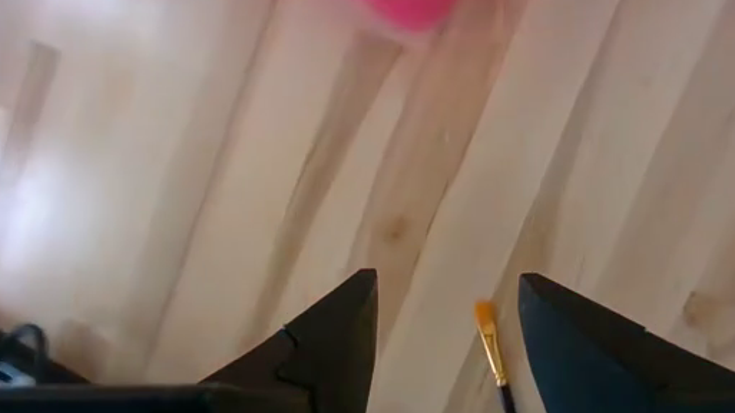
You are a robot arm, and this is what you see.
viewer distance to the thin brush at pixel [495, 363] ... 25.4cm
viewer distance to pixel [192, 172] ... 30.9cm
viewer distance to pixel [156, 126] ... 31.5cm
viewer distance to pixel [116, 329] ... 33.1cm
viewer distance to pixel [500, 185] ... 25.3cm
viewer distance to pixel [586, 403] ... 7.2cm
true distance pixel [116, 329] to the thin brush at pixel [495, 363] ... 25.5cm
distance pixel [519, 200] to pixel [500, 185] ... 1.3cm
